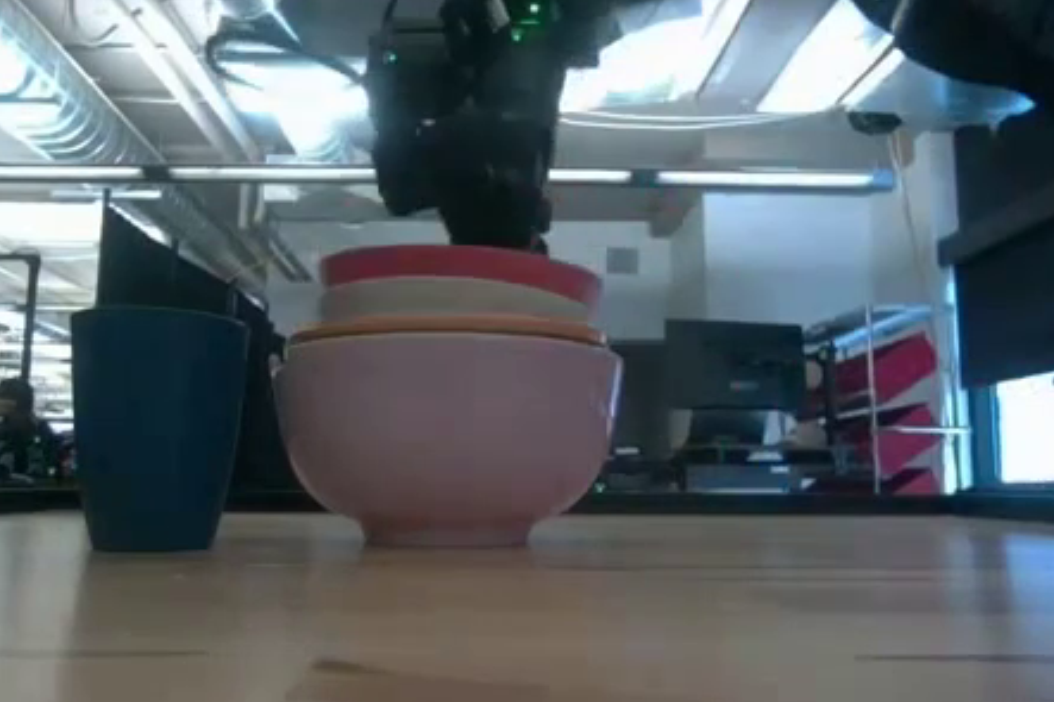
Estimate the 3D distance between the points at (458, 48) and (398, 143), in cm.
9.7
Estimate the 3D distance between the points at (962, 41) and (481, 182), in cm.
28.2
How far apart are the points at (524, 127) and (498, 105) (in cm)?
8.9
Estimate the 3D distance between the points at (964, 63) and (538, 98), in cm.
24.7
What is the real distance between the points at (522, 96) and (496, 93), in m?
0.017
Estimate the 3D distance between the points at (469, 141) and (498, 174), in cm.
5.0
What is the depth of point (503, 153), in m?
0.403
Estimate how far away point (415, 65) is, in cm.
50.8
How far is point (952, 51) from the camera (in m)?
0.449
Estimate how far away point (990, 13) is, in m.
0.407
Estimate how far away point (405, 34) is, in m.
0.518
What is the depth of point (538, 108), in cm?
48.5
